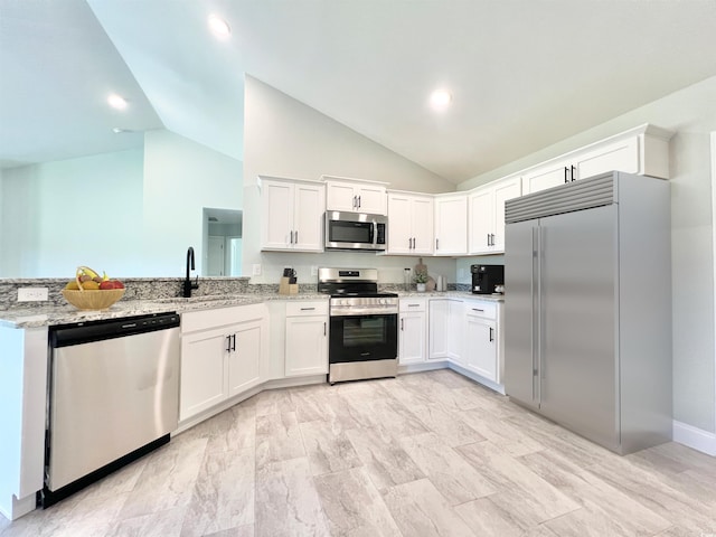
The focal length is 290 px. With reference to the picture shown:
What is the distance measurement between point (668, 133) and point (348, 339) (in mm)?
3106

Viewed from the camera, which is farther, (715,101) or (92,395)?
(715,101)

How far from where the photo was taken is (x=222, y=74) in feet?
11.3

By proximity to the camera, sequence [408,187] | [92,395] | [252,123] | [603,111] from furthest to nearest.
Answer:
[408,187], [252,123], [603,111], [92,395]

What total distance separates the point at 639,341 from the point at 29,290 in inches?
161

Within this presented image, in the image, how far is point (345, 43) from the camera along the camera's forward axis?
260 cm

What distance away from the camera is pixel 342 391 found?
9.75 ft

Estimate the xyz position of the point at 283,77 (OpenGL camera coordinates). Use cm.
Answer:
(-84, 215, -330)

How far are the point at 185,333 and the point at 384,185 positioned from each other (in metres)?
2.62

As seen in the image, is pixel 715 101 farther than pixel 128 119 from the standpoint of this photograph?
No

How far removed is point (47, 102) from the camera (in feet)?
12.6

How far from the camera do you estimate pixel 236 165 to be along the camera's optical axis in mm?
5680

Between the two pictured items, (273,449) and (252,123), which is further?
(252,123)

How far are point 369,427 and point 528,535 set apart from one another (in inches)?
45.5

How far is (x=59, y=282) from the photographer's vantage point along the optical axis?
6.64 feet

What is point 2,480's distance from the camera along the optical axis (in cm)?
144

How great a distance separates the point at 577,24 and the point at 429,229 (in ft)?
7.43

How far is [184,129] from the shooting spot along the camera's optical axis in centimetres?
502

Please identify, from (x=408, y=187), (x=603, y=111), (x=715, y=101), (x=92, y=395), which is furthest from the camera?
(x=408, y=187)

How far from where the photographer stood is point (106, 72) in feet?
11.8

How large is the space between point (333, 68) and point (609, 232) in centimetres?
279

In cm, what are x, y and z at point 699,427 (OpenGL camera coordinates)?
(234, -109, -201)

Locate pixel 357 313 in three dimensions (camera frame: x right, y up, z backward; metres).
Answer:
(-0.01, -0.49, -3.15)
